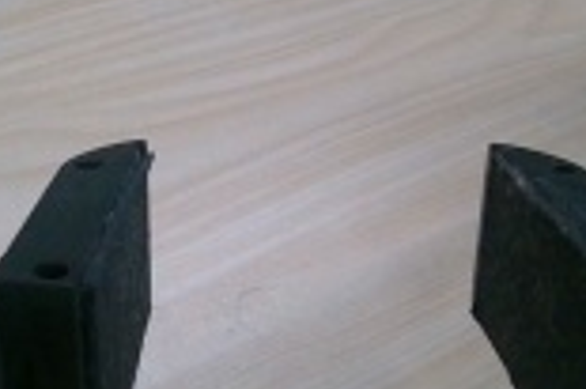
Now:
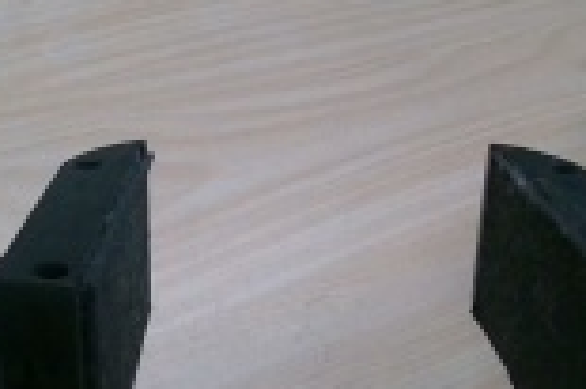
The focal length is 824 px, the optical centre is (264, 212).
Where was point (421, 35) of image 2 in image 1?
[359, 11]
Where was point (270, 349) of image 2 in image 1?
[201, 346]
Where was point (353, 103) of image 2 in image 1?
[288, 86]
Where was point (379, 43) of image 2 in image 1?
[316, 21]
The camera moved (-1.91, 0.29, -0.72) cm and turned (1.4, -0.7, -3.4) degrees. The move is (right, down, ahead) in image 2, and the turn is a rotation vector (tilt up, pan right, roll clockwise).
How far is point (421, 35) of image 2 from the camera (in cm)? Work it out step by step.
In image 1: (359, 11)
Lens distortion: small
With the camera's turn undone = (359, 11) rotated by (-1.4, 0.7, 3.4) degrees = (380, 38)
Parallax in x = 380 - 421 = -41 px
Pixels from centre = 380 - 264 = 116 px
Depth = (focal length * move right - pixels from centre * move ahead) / parallax = (824 * (-1.91) - 116 * (-0.72)) / (-41) = (-1573.84 - (-83.52)) / (-41) = -1490.32 / (-41) = 36.3 cm
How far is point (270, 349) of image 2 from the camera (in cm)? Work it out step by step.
In image 1: (201, 346)
Lens distortion: small
With the camera's turn undone = (201, 346) rotated by (-1.4, 0.7, 3.4) degrees = (202, 363)
Parallax in x = 202 - 270 = -68 px
Pixels from centre = 202 - 264 = -62 px
Depth = (focal length * move right - pixels from centre * move ahead) / parallax = (824 * (-1.91) - (-62) * (-0.72)) / (-68) = (-1573.84 - 44.64) / (-68) = -1618.48 / (-68) = 23.8 cm
